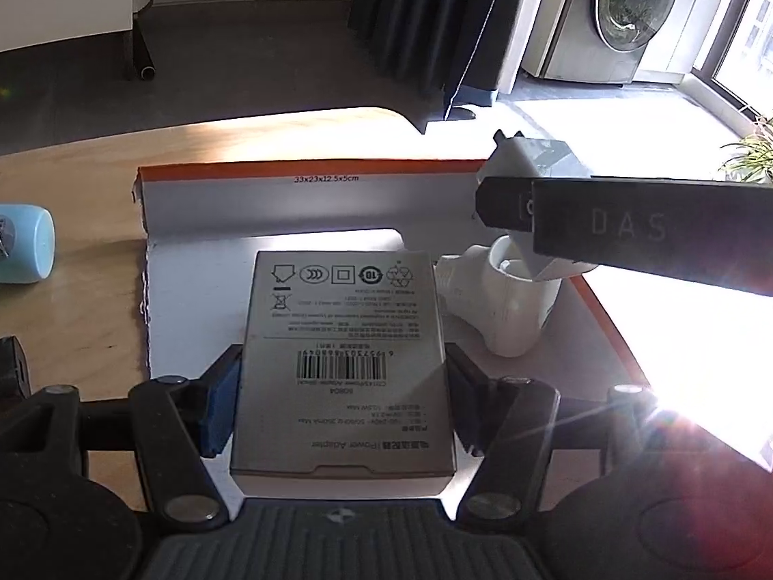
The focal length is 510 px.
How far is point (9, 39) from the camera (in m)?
0.843
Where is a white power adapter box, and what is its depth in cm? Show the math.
Pixel: (345, 397)
Edge pixels: (241, 374), (445, 375)
Size in the image = √((445 − 241)² + (375 − 374)²) = 204 px
Physical size ≈ 5.3 cm
Depth = focal length × physical size / size in the image = 510 × 5.3 / 204 = 13.2 cm
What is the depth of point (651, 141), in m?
1.486
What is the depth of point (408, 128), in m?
0.432
